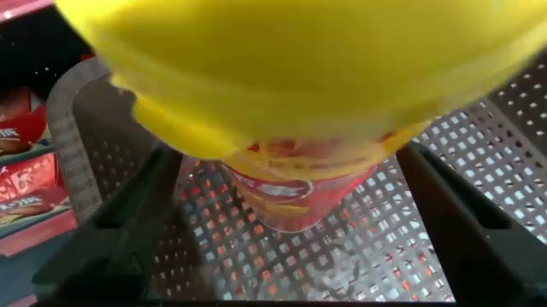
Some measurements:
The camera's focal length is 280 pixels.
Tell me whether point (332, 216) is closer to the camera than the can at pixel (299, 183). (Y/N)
N
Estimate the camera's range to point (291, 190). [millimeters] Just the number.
67
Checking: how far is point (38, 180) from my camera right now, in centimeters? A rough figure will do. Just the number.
44
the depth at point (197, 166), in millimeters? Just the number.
256
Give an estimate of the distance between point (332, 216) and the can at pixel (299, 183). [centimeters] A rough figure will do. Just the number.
19
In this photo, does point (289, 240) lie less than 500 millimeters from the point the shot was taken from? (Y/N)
Y
